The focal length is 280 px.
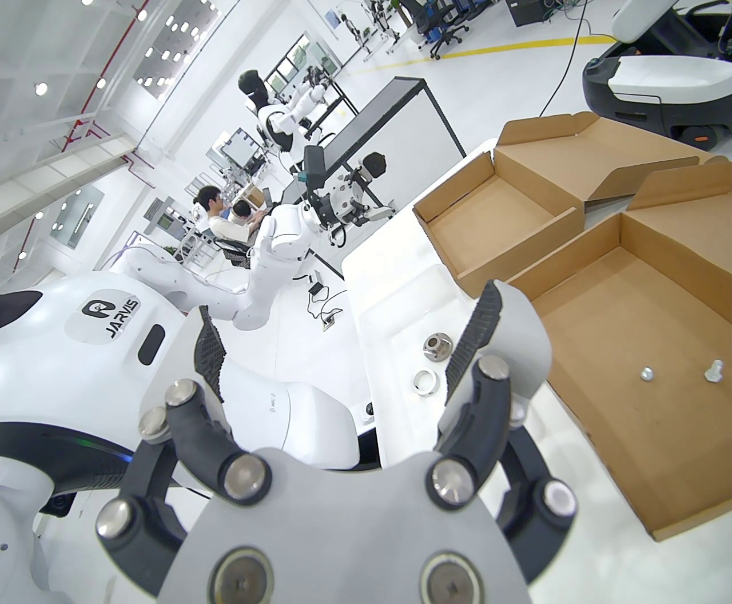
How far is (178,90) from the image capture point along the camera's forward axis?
466.6 cm

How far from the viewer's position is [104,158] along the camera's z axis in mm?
4873

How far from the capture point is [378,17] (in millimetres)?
3964

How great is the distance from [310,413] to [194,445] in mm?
510

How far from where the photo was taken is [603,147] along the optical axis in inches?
21.16

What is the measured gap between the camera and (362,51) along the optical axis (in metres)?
4.61

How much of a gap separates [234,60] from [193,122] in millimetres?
1319

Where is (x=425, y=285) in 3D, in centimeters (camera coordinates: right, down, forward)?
(13.8, -1.4, 52.1)

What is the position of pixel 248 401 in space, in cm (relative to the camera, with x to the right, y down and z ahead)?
(-17.6, 18.5, 46.3)

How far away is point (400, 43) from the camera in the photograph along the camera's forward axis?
173.81 inches

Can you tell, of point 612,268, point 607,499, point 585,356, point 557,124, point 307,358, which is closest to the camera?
point 607,499

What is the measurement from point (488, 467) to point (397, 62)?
564.4cm

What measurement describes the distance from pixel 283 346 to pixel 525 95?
301.2 cm

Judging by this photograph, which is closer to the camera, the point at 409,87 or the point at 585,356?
the point at 585,356

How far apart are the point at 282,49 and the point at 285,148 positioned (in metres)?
4.07

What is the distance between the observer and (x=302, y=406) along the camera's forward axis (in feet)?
1.77

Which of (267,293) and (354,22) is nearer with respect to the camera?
(267,293)

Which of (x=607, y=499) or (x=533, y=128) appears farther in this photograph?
(x=533, y=128)

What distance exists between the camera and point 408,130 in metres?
0.95

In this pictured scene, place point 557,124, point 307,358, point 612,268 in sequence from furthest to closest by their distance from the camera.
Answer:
1. point 307,358
2. point 557,124
3. point 612,268

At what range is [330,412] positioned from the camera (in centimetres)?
58.3

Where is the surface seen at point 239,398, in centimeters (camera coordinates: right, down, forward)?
(-18.8, 17.6, 45.6)

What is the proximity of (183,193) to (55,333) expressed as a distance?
6565 mm
